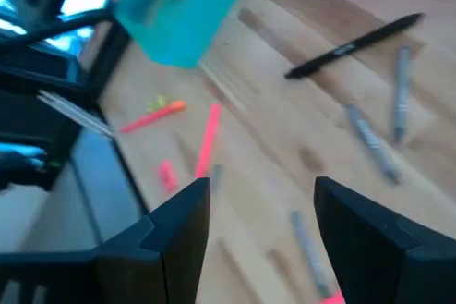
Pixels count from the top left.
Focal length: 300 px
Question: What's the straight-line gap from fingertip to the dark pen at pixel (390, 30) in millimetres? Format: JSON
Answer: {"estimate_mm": 253}

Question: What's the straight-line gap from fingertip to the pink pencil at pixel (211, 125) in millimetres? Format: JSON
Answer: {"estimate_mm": 318}

